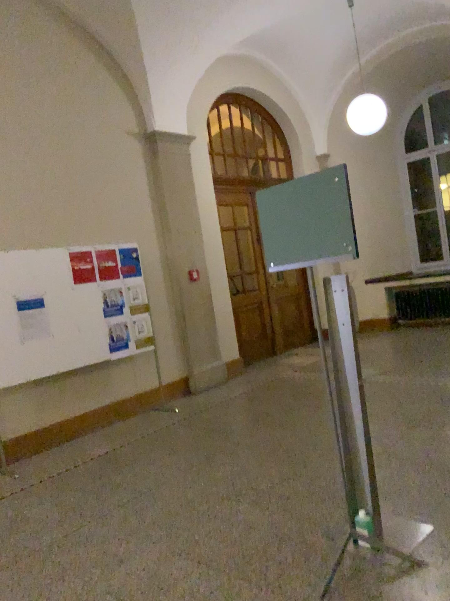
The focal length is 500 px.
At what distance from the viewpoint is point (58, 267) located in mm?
4871

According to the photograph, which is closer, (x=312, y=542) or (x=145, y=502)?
(x=312, y=542)

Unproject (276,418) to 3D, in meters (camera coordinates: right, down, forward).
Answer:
(0.51, 1.20, 4.85)

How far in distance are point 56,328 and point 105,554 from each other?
2.50 metres

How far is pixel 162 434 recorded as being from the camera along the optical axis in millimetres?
4855

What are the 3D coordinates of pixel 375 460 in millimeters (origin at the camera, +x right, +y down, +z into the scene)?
(1046, 1149, 3459)

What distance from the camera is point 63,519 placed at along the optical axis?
10.8 ft

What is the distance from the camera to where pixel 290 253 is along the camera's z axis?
91.3 inches

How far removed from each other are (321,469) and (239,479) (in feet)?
1.90

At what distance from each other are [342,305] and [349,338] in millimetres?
194

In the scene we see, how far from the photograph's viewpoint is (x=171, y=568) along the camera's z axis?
2.55m

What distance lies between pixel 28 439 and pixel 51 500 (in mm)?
1371

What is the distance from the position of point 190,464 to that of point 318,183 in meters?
2.63

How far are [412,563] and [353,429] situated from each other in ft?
2.08

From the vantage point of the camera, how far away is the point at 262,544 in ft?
8.63

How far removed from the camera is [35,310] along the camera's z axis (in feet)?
15.2

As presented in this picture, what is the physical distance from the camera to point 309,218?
2238mm

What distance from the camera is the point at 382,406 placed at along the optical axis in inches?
185

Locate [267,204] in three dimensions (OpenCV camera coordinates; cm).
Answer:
(21, -43, 239)
